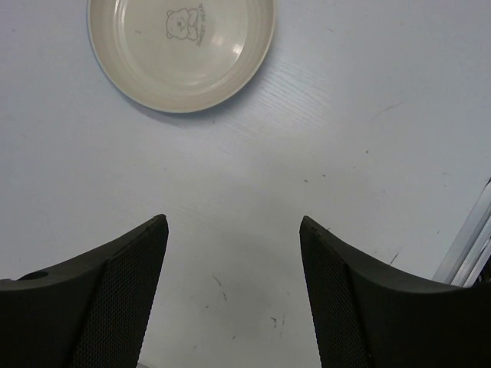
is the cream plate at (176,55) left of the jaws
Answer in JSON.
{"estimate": true}
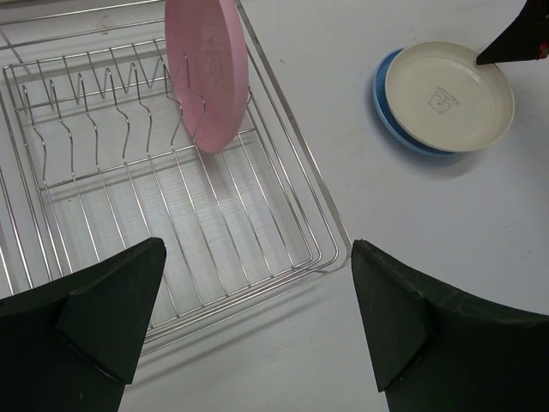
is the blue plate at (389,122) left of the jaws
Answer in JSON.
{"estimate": false}
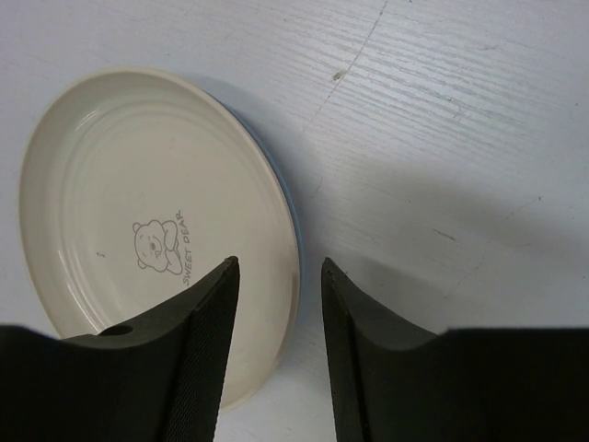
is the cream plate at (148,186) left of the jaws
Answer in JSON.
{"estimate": true}
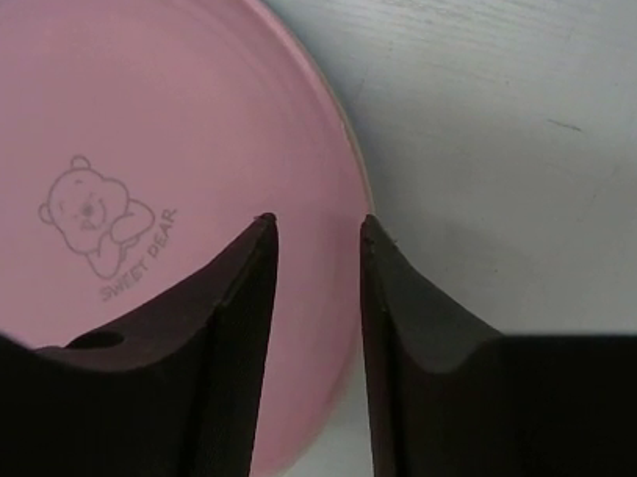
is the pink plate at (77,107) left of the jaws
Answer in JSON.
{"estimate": true}
